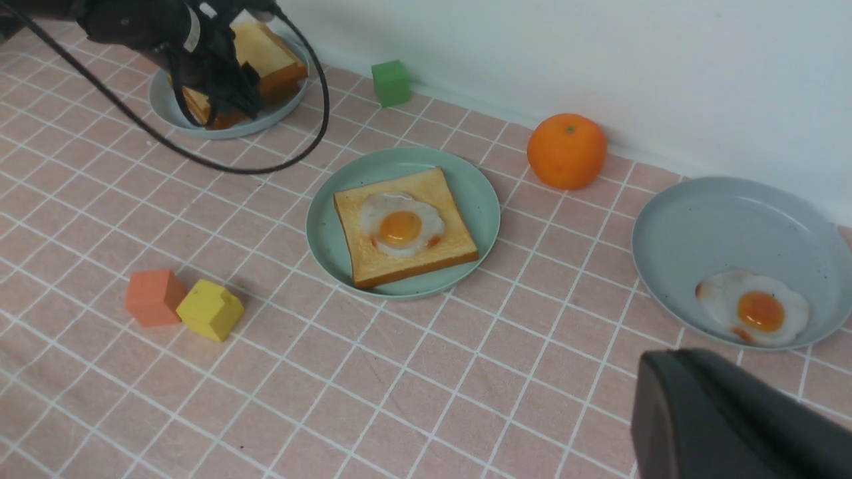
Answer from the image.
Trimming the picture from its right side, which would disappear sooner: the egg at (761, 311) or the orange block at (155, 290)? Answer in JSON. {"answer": "the egg"}
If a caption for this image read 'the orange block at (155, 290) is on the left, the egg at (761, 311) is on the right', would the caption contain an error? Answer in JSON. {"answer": "no"}
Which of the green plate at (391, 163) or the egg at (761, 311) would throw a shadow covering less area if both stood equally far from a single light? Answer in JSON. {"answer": "the egg"}
